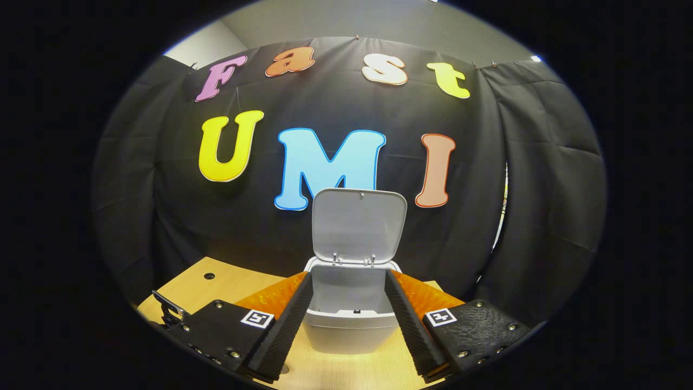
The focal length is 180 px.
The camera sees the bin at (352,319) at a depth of 21.5cm.
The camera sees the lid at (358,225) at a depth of 34.3cm.
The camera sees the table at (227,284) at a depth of 46.6cm.
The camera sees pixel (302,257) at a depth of 57.8cm.
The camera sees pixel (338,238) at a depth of 35.5cm.
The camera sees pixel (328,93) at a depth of 50.0cm.
